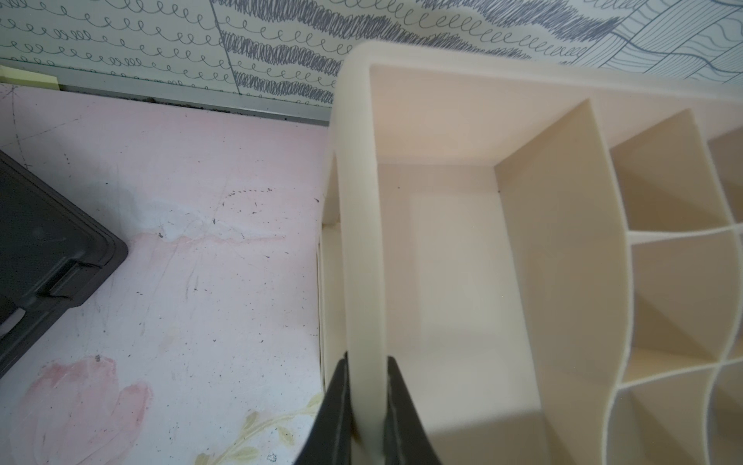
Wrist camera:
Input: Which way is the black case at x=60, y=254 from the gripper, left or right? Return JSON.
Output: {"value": "left"}
